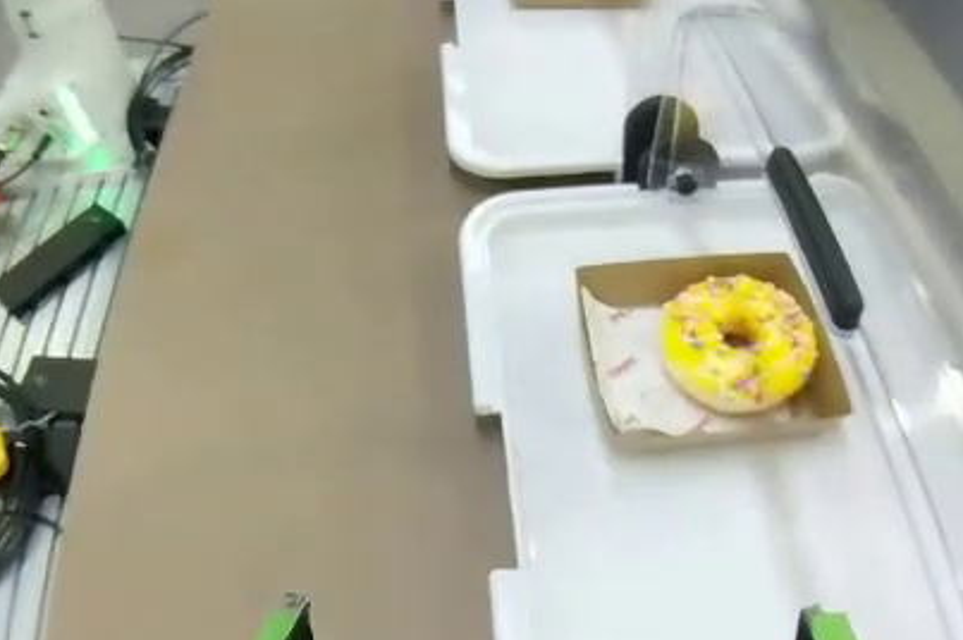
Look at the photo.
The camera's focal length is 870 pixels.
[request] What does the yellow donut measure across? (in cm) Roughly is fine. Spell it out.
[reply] nine centimetres
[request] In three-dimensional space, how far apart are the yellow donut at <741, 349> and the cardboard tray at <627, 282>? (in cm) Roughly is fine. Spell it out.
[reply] nine centimetres
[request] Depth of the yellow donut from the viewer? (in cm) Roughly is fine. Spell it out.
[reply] forty-nine centimetres
